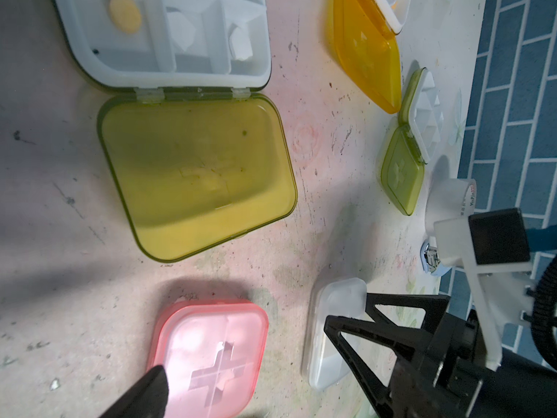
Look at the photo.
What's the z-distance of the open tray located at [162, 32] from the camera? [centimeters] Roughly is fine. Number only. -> 11
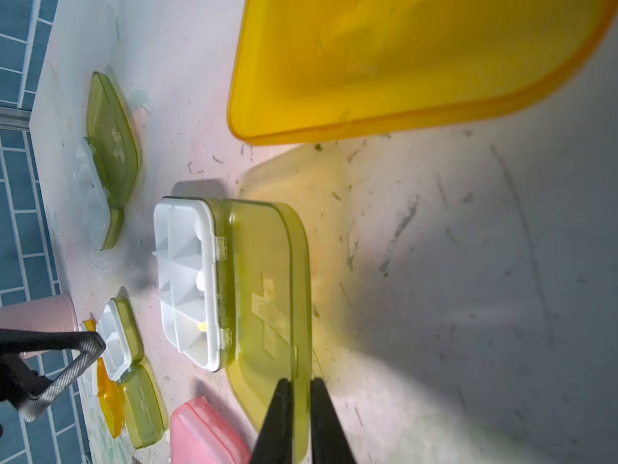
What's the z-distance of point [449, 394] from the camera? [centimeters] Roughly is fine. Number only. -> 9
